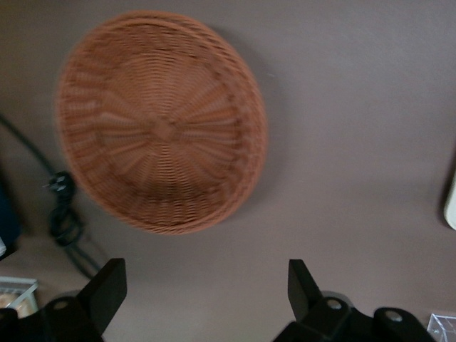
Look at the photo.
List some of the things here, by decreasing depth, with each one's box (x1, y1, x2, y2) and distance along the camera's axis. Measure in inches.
dark blue box: [0, 185, 21, 259], 18.7 in
round wicker basket: [56, 11, 267, 234], 15.8 in

